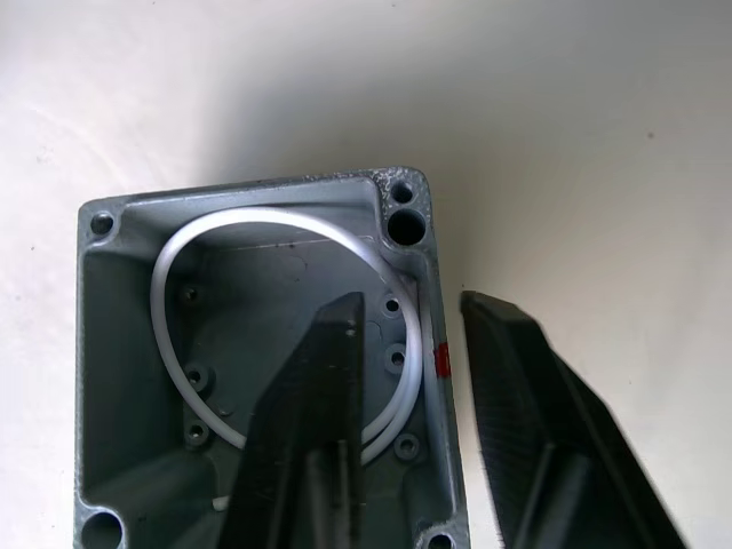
Query: Report the depth value at the spot at pixel x=461, y=519.
Result: The depth of the spot at pixel x=461, y=519 is 8.3 centimetres.
Query: How far back from the lens is the spot at pixel x=104, y=183?
Result: The image puts the spot at pixel x=104, y=183 at a depth of 13.4 centimetres.
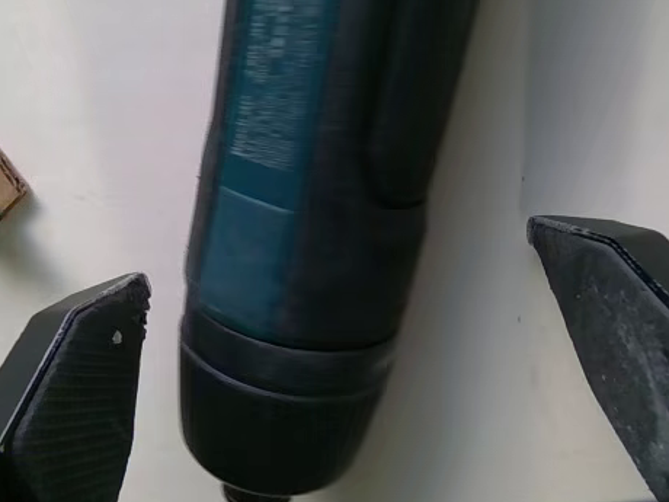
Query: Report the depth value at the spot at pixel x=93, y=64.
Result: The depth of the spot at pixel x=93, y=64 is 10.3 centimetres.
Query: How far back from the lens is the spot at pixel x=506, y=37?
Result: The image puts the spot at pixel x=506, y=37 at a depth of 9.7 centimetres.
